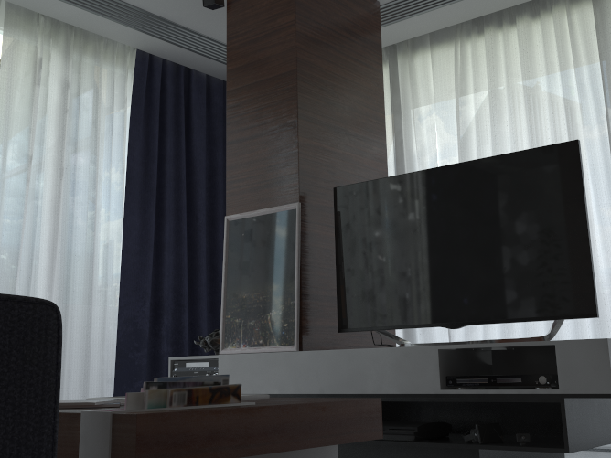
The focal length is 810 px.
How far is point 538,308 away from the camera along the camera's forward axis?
325 centimetres

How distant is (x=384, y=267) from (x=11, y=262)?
2.15 m

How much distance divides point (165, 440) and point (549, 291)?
81.8 inches

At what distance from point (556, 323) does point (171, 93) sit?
3.33 metres

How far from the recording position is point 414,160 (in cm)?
533

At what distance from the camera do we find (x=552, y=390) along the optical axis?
2.96 meters

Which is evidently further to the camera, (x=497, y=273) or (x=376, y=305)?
(x=376, y=305)

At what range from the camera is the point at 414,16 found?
4969 millimetres

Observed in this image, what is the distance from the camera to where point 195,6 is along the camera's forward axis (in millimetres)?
4757

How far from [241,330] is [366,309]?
0.65 metres

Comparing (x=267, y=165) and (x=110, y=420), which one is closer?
(x=110, y=420)

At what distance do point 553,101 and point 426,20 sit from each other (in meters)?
0.95

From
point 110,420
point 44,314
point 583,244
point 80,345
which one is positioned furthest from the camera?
point 80,345

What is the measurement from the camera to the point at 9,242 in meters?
4.55

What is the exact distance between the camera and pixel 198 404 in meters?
1.75

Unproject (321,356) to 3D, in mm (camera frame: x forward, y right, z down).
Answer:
(3644, 71, 566)

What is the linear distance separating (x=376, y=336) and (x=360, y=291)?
1.80 ft

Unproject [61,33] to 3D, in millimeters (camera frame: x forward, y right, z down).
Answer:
(4987, -1530, -1227)

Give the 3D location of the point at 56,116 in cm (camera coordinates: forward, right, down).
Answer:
(488, -152, -69)

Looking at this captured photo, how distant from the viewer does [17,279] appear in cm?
450

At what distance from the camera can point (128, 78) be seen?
5.38m

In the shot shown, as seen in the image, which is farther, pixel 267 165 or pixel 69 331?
pixel 69 331

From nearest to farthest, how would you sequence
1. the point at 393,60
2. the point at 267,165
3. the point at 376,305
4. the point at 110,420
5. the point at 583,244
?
1. the point at 110,420
2. the point at 583,244
3. the point at 376,305
4. the point at 267,165
5. the point at 393,60
